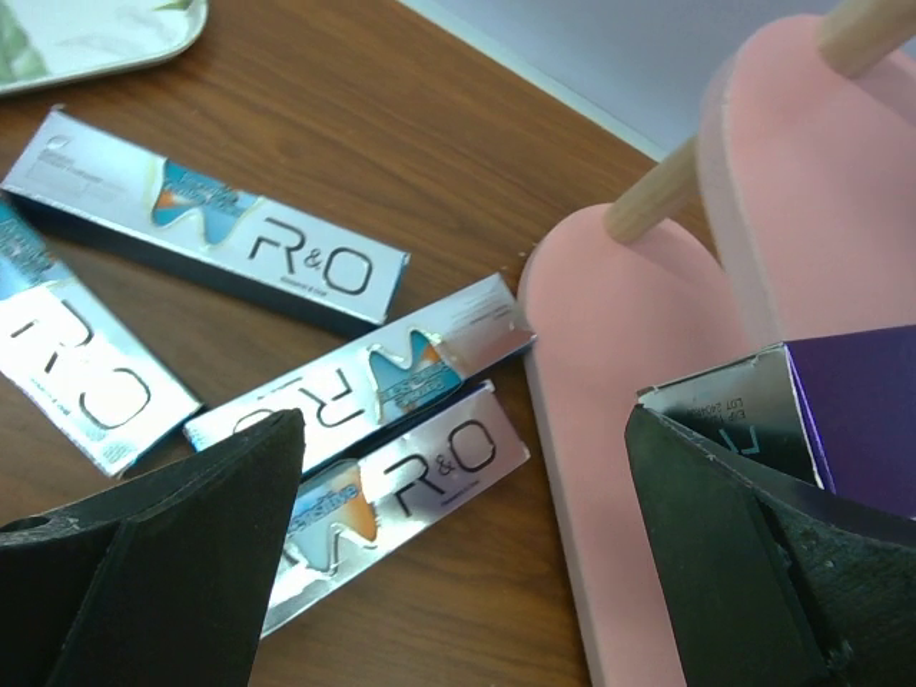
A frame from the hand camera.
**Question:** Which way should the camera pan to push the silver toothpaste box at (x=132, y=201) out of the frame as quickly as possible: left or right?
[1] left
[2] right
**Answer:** 2

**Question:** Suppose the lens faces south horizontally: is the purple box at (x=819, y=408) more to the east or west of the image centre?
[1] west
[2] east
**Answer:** 1

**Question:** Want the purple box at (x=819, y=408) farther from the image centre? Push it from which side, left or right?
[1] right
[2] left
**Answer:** 2

